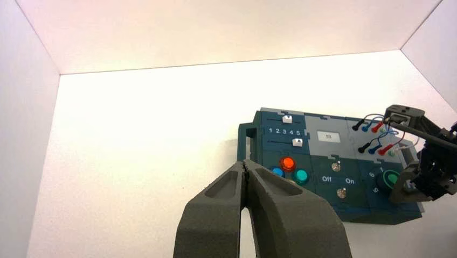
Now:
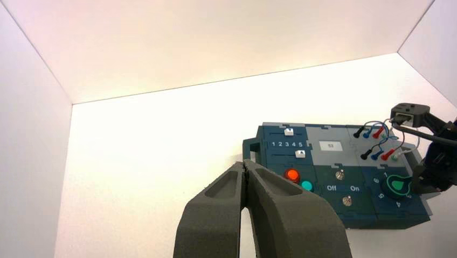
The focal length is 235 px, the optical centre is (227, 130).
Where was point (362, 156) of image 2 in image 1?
[359, 149]
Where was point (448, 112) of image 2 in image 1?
[447, 114]
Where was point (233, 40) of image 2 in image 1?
[236, 20]
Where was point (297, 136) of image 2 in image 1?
[295, 124]
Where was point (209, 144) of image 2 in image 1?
[203, 126]
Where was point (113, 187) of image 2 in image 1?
[100, 164]
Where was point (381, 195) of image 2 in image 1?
[376, 189]
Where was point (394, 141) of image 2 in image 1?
[392, 137]
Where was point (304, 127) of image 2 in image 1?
[303, 116]
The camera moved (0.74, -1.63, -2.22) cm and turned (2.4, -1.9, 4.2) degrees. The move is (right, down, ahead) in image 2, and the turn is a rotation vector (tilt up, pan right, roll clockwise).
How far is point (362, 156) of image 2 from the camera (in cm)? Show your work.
Same point in image 1: (359, 149)
Lens distortion: small
Without the rotation = (359, 149) rotated by (-2.4, 1.9, -4.2) degrees = (371, 149)
Disparity in x = 371 - 362 = 9 px, too small to triangulate
Depth by eye ≈ 49.6 cm
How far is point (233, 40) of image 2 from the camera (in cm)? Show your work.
Same point in image 1: (236, 20)
Lens distortion: small
Without the rotation = (236, 20) rotated by (-2.4, 1.9, -4.2) degrees = (236, 31)
Disparity in y = 31 - 40 = -9 px, too small to triangulate
Depth by eye ≈ 63.7 cm
